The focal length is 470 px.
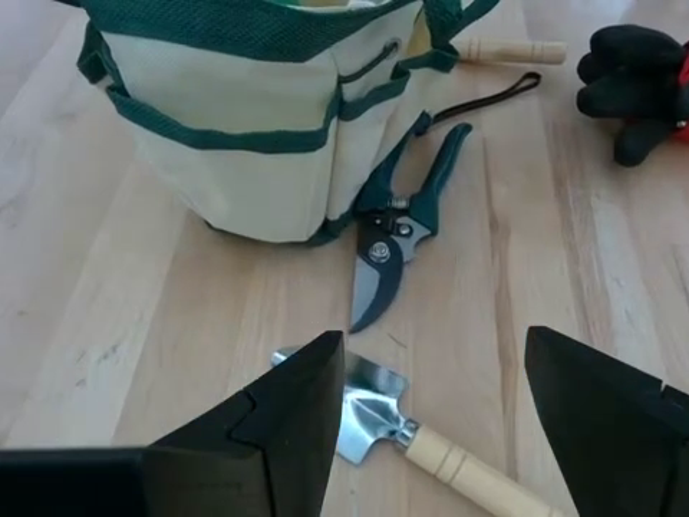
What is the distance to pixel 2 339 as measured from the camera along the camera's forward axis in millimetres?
251

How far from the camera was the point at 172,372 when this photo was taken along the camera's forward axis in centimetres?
24.1

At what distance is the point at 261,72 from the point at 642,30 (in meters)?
0.268

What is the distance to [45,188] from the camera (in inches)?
11.91

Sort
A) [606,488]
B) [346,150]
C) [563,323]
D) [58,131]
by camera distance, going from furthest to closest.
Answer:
1. [58,131]
2. [563,323]
3. [346,150]
4. [606,488]

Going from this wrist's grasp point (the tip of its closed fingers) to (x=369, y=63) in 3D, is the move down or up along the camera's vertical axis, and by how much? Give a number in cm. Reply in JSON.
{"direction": "up", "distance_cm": 9.6}

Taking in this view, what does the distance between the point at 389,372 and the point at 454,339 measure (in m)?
0.041

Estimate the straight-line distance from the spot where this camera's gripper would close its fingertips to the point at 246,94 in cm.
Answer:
12.4

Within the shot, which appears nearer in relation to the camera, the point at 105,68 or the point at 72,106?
the point at 105,68

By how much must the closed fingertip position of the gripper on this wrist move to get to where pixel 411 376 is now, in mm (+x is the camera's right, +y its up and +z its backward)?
(14, -41, -129)

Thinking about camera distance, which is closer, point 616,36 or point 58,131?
point 616,36

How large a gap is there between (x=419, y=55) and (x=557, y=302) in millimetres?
156

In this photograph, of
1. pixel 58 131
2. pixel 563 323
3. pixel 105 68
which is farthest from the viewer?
pixel 58 131

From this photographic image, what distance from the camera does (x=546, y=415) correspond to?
3.61 inches

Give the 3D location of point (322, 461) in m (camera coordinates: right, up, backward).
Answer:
(-0.004, -0.037, -0.085)

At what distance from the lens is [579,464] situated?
0.079m

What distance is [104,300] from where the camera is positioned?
0.860 ft

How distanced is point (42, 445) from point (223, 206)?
5.40 inches

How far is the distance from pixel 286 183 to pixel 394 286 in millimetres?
85

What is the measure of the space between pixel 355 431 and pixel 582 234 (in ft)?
0.610

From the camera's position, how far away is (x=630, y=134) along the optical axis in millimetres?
291

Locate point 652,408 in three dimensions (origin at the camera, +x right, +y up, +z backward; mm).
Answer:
(44, -21, -62)

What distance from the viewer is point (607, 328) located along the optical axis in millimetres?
249

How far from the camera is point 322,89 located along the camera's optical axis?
178 millimetres

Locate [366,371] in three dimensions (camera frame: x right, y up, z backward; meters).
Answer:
(0.012, -0.057, -0.236)

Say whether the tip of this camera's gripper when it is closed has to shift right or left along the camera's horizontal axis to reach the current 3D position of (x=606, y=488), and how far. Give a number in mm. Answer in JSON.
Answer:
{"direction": "right", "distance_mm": 22}

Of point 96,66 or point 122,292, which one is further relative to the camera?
point 122,292
